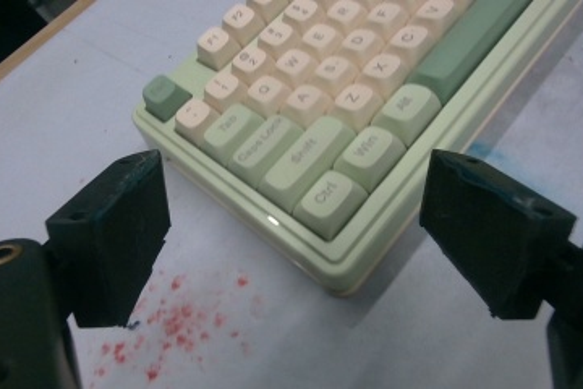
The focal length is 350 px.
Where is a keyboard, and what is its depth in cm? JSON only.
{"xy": [318, 93], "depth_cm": 14.6}
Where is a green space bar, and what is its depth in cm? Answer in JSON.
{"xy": [449, 64], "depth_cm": 13.5}
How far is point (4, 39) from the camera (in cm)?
130.3
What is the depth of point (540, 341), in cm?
10.7
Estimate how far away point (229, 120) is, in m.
0.152
